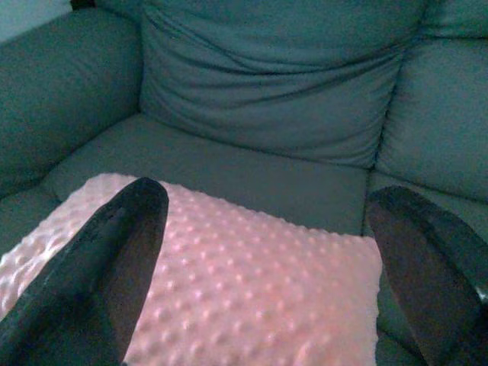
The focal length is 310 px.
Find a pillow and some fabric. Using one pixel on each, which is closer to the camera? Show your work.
Pillow: pixel (252, 287), depth ≈ 27.0 cm
Fabric: pixel (280, 78), depth ≈ 52.6 cm
Depths: 27.0 < 52.6
Closer: pillow
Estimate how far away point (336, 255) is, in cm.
31.9
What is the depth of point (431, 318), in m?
0.071
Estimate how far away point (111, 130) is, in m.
0.621
